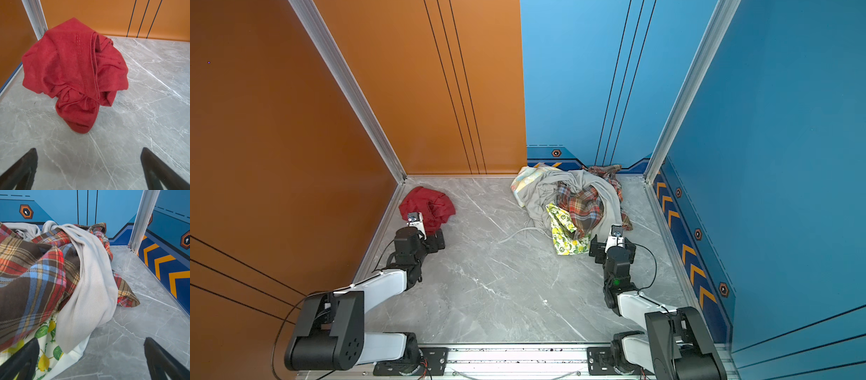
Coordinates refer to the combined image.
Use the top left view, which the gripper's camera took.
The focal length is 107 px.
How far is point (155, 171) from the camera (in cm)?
7.6
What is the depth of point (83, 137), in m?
0.191
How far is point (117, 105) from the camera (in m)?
0.224
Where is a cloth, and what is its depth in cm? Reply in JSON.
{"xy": [72, 74], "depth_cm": 15.1}
